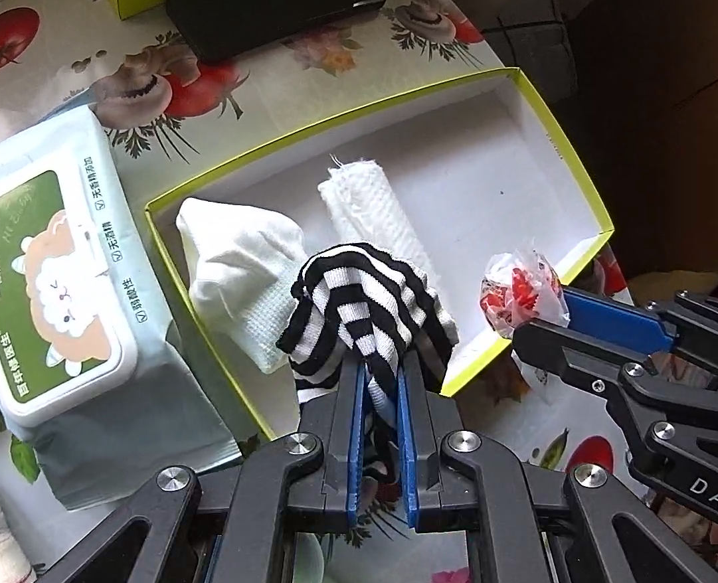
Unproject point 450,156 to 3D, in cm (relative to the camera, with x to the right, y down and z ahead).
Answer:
(6.3, -9.2, 26.5)

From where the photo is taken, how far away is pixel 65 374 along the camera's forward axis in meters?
0.115

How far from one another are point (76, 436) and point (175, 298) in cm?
7.8

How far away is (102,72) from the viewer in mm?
195

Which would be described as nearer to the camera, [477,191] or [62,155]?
[62,155]

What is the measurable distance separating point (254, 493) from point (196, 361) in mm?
136

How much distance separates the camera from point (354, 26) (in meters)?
0.265

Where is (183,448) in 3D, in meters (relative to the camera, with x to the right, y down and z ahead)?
(-0.077, 0.070, 0.159)

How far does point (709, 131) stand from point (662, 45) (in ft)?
0.697

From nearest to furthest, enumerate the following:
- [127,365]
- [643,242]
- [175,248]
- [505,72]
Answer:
[127,365], [175,248], [505,72], [643,242]

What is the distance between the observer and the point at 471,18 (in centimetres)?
39.5

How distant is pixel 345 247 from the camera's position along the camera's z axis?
12.1cm

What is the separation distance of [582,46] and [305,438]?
98.2 cm

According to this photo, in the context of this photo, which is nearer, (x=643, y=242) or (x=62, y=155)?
(x=62, y=155)

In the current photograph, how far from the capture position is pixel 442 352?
0.128m

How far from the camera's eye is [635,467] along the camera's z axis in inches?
3.63

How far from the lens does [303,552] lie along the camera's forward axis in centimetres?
14.1
